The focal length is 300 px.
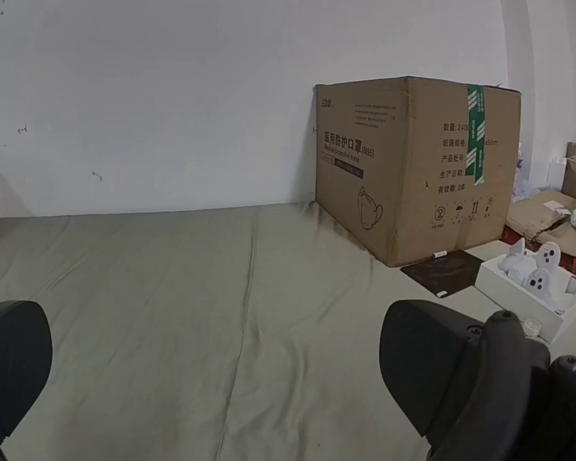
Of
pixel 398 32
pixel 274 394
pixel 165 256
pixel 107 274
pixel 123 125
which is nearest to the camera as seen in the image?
pixel 274 394

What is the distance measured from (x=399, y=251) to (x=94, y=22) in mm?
1330

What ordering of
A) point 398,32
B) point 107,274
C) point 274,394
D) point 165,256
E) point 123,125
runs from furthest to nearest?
point 398,32
point 123,125
point 165,256
point 107,274
point 274,394

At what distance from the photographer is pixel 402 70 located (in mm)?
1242

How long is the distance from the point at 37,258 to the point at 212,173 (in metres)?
0.738

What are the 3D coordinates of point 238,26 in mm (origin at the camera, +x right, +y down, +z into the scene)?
(-160, -780, 968)

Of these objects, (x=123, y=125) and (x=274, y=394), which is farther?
(x=123, y=125)

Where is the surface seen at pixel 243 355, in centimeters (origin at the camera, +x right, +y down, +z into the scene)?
(-7.0, 22.9, 52.5)

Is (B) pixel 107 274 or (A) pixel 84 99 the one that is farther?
(A) pixel 84 99

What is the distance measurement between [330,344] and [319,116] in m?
0.925

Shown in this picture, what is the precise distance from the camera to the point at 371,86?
2.620 feet

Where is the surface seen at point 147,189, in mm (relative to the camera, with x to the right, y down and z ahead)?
(-565, -156, 1119)

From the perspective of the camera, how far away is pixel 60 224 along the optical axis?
37.13 inches

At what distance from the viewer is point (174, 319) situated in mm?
589

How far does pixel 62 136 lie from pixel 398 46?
155.0cm

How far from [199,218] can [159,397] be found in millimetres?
776

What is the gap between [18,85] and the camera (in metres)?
0.767

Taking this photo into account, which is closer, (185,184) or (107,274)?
(107,274)

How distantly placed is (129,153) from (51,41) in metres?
0.590

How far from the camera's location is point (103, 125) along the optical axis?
3.157 feet

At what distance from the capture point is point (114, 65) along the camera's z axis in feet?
2.895

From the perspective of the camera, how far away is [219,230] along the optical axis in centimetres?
101.2

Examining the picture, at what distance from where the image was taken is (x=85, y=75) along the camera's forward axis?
859mm
